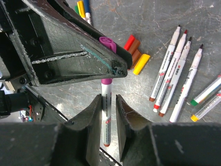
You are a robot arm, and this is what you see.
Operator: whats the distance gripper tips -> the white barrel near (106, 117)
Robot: About 0.8 in from the white barrel near (106, 117).
